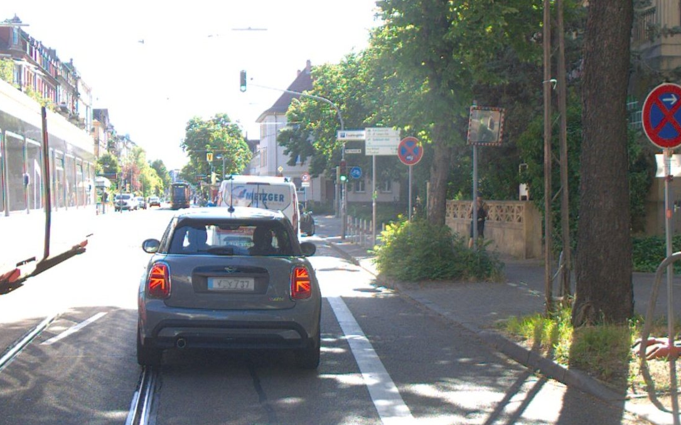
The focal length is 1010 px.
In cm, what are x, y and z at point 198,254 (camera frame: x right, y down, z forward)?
(-126, 36, 892)

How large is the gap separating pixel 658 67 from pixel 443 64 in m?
10.0

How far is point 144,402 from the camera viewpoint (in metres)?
7.82

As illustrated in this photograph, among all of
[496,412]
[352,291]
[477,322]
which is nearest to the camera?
[496,412]

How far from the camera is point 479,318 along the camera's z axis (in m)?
14.1

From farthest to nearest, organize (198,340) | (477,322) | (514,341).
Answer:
(477,322) > (514,341) > (198,340)

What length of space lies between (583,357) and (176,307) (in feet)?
13.1

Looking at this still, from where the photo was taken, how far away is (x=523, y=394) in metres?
8.78

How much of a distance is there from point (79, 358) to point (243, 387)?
2.12m

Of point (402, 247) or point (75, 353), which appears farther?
point (402, 247)

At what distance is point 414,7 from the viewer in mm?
20719

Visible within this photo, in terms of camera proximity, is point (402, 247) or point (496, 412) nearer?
point (496, 412)

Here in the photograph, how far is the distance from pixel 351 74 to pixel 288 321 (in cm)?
5050

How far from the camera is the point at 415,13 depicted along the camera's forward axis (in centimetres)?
1980

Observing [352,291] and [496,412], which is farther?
[352,291]

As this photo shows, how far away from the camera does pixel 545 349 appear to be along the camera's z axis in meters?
10.7

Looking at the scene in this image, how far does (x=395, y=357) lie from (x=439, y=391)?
6.07 feet

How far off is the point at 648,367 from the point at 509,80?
1547 centimetres

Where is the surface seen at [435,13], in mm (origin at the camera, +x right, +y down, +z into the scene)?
(1842, -3722, 20063)

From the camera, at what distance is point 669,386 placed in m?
9.08

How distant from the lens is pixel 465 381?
923cm

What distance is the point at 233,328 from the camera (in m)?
8.74

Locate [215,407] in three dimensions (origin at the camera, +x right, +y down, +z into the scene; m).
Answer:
(-0.97, 1.44, 7.86)
